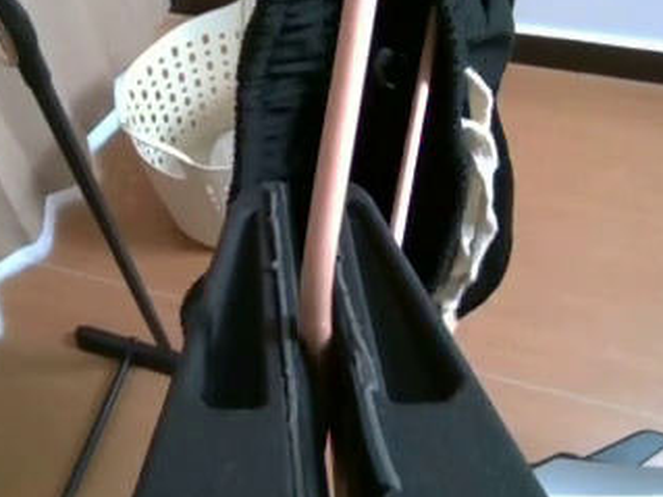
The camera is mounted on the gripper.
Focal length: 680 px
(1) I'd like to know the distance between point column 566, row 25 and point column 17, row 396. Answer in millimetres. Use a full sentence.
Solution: Taking depth into account, point column 566, row 25 and point column 17, row 396 are 1424mm apart.
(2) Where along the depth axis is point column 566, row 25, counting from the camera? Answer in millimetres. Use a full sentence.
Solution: In camera coordinates, point column 566, row 25 has a depth of 1601mm.
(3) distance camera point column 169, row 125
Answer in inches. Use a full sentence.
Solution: The camera is separated from point column 169, row 125 by 56.0in.
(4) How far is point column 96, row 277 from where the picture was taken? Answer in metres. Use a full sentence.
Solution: From the viewpoint of this photo, point column 96, row 277 is 1.391m away.
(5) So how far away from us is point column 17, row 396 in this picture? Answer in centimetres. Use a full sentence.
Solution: The depth of point column 17, row 396 is 125.2cm.
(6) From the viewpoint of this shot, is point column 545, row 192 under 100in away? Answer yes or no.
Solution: yes
